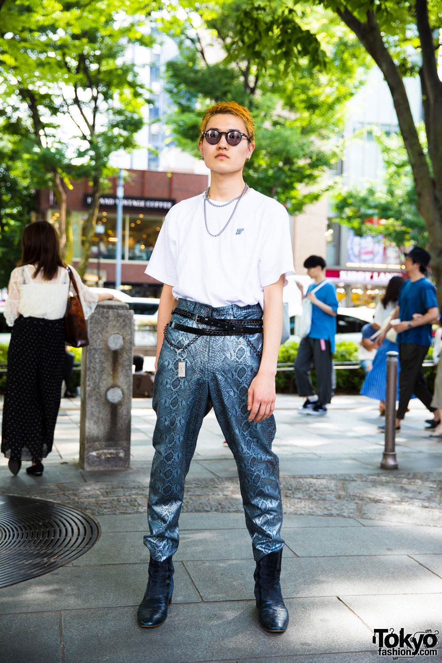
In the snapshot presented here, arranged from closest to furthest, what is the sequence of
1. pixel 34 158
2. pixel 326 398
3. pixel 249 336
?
pixel 249 336 → pixel 326 398 → pixel 34 158

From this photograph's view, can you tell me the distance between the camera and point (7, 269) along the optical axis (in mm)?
30906

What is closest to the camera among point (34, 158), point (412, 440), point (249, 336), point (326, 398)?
point (249, 336)

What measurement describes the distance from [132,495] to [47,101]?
15669 millimetres

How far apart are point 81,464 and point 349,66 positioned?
13.2 m

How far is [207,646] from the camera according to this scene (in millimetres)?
2484

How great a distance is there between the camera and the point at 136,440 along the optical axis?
6812mm

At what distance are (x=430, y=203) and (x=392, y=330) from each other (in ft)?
5.14

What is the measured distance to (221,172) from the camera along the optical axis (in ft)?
8.87

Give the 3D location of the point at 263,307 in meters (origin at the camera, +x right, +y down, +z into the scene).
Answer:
(0.18, -0.10, 2.73)

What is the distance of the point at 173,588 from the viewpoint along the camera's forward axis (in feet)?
9.81

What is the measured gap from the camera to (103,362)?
5336 millimetres

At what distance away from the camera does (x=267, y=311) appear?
2.64m

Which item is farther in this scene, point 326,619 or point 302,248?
point 302,248

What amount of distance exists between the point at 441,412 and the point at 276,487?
5.50 metres

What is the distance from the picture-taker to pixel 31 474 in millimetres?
5133

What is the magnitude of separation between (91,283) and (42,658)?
104ft

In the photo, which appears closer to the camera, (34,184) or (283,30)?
(283,30)

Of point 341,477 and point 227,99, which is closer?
point 341,477

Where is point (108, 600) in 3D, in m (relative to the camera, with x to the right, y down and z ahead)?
(-0.49, 1.19, 2.87)

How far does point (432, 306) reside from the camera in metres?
7.10

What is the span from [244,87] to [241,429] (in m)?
17.3

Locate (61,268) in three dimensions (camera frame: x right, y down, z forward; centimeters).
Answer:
(-126, -50, 518)
